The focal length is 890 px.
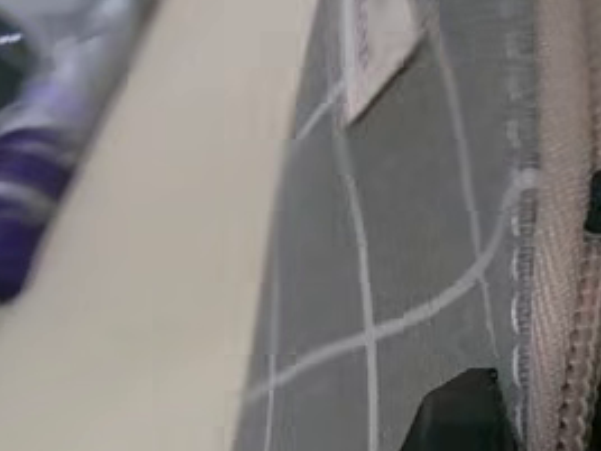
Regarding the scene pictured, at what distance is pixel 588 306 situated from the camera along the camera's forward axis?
7.3cm

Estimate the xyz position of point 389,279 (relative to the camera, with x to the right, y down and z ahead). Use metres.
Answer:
(0.014, 0.008, 0.137)

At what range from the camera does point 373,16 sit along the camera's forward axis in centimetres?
16.3

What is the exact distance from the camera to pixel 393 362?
0.127 metres

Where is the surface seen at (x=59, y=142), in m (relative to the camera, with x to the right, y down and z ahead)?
(-0.131, -0.044, 0.525)

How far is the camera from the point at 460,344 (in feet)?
0.357

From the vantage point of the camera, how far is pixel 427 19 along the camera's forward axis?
13.9cm

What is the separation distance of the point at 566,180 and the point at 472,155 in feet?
0.127

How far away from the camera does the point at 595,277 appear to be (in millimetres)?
74

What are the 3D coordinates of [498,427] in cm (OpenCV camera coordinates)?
(1.7, 1.7, 7.2)

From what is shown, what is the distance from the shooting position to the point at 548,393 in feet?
0.229

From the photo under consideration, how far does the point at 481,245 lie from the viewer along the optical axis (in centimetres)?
11.1

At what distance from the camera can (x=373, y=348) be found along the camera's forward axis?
13.7 cm
